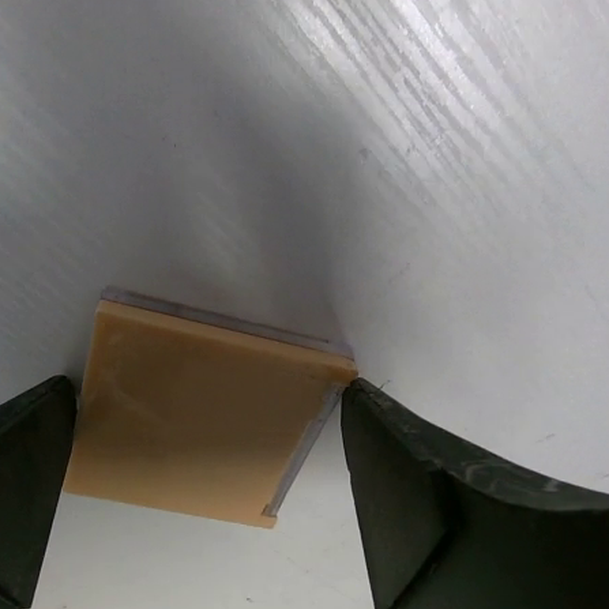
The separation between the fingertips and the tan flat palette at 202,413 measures 1.1cm.
